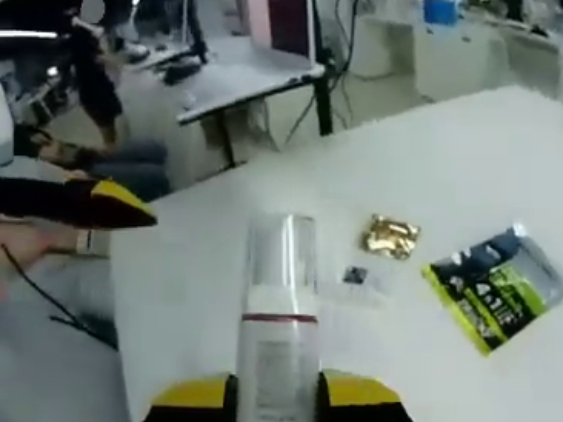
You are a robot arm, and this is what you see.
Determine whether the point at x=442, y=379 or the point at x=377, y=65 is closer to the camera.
The point at x=442, y=379.
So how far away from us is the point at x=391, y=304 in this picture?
29.3 cm.
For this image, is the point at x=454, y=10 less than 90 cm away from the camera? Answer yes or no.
No.
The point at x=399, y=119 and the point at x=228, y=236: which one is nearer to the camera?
The point at x=228, y=236.
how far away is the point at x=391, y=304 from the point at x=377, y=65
355.3 cm.
